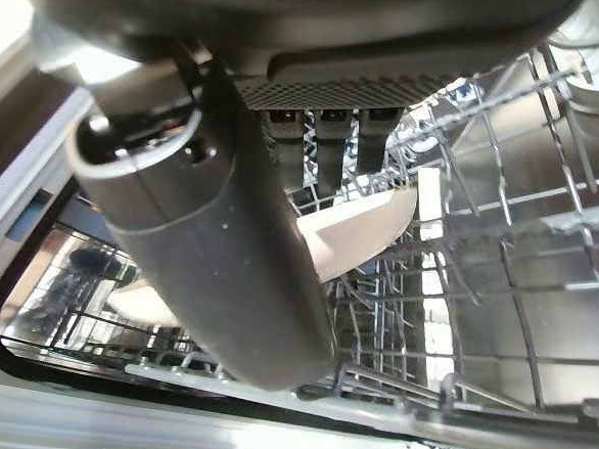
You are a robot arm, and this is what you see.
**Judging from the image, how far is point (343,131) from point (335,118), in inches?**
0.4 inches

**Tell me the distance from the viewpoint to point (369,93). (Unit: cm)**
7.7 centimetres

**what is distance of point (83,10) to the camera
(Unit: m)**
0.045 metres

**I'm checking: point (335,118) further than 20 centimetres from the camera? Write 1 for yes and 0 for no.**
0

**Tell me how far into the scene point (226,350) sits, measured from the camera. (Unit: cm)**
8.0 centimetres

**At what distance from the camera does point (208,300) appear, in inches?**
2.8 inches

